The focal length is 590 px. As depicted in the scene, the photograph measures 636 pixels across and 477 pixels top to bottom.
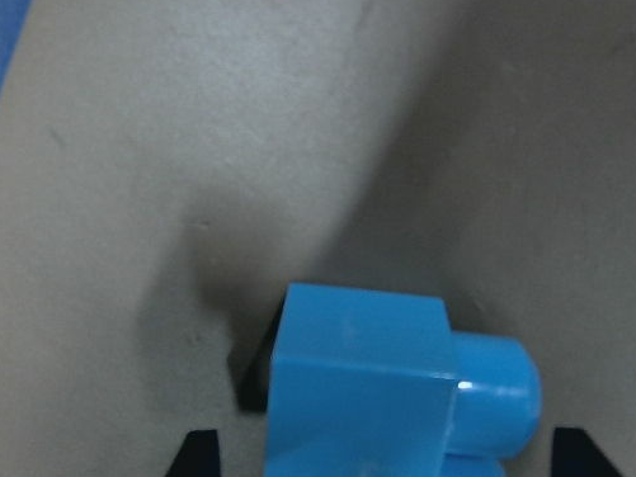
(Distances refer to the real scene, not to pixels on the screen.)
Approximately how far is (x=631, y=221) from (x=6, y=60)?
0.463 ft

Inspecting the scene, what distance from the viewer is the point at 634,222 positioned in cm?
13.1

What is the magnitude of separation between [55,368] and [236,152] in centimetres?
8.0

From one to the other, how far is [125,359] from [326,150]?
0.258 ft

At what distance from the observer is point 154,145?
0.433 feet

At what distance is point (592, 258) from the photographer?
0.135 metres

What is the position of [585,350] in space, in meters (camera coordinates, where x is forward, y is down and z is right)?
(0.146, 0.028, 0.067)

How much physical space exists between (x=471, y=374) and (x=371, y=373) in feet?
0.084

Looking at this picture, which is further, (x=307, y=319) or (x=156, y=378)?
(x=156, y=378)

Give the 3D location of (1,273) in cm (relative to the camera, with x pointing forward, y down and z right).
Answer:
(14.9, 0.9, -7.8)

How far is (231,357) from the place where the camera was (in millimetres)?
155

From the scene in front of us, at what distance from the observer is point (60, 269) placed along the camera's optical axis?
0.147 metres

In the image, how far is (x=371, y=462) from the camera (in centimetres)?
12.5

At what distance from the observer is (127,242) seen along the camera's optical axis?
14.3 centimetres

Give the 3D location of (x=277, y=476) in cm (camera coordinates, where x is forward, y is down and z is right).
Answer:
(12.8, 5.1, -0.9)

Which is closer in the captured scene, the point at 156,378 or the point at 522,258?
the point at 522,258

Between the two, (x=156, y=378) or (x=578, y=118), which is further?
(x=156, y=378)

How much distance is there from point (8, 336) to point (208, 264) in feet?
0.194

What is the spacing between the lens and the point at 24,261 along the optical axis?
0.483ft

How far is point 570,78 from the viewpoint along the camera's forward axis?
11.9 centimetres

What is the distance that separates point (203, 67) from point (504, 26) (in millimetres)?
62
